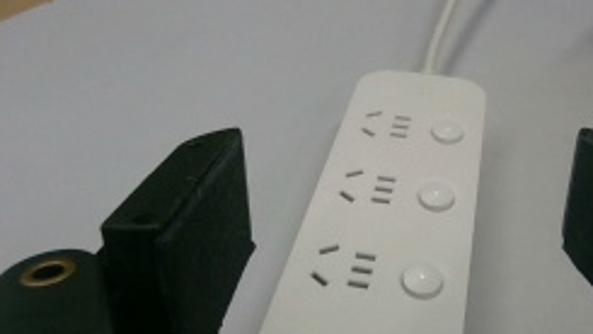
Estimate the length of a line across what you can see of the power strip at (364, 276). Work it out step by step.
Real span ≈ 6.6 cm
Edge pixels: (286, 268), (466, 287)
Span in pixels = √((466 - 286)² + (287 - 268)²) = 181 px
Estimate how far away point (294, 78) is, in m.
0.34
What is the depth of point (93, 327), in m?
0.06
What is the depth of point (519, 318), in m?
0.21
